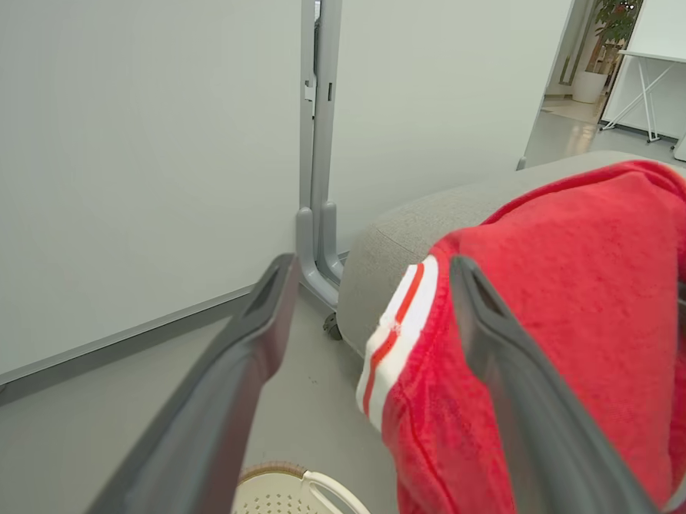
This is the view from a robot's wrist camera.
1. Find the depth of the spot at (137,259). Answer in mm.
Maybe 656 millimetres.
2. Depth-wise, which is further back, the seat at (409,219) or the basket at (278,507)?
That would be the seat.
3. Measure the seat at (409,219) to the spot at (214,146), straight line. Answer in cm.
I'd say 35.6 centimetres.
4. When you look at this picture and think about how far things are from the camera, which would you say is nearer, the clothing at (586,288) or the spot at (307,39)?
The clothing at (586,288) is nearer.
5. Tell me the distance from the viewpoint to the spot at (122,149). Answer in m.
About 0.564 metres.
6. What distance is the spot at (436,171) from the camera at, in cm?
Maybe 106.5 centimetres.
